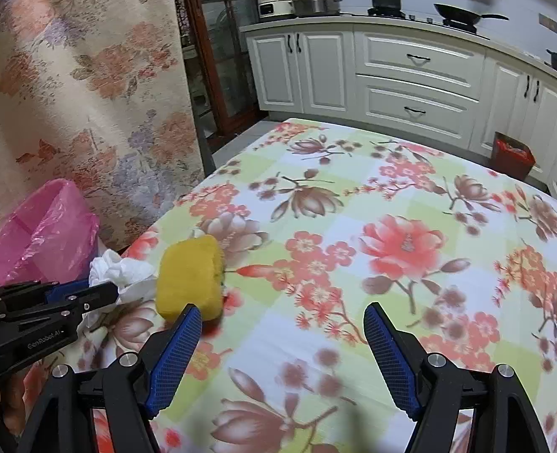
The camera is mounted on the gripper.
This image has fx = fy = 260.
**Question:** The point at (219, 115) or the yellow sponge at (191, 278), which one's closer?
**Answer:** Pretty sure it's the yellow sponge at (191, 278).

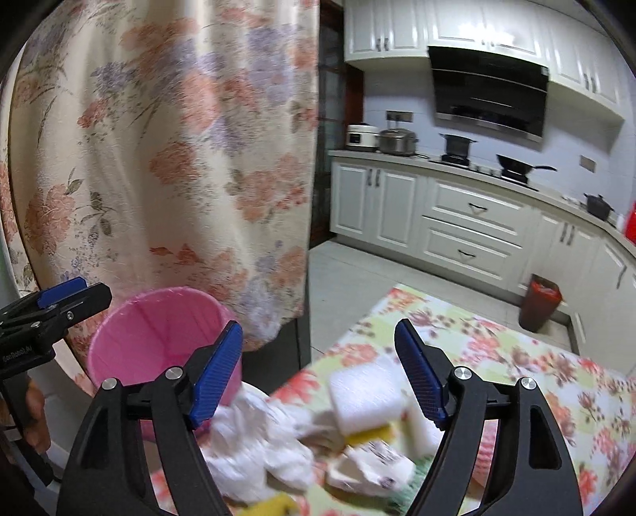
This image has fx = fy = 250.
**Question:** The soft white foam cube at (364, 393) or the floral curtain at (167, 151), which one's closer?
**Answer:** Pretty sure it's the soft white foam cube.

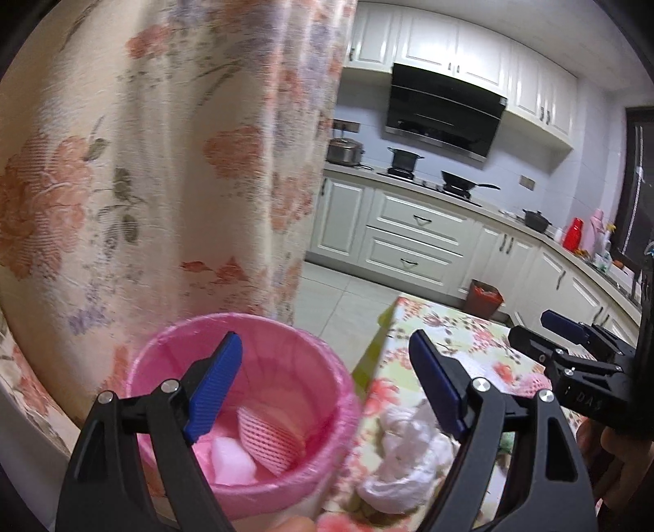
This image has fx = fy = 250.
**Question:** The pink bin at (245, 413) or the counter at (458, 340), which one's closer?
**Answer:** Pretty sure it's the pink bin.

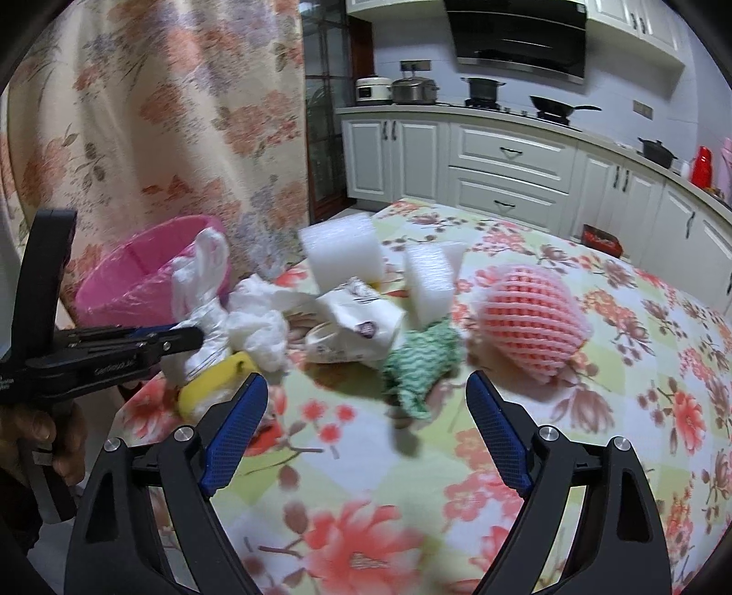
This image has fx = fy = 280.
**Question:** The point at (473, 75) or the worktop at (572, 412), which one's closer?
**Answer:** Pretty sure it's the worktop at (572, 412).

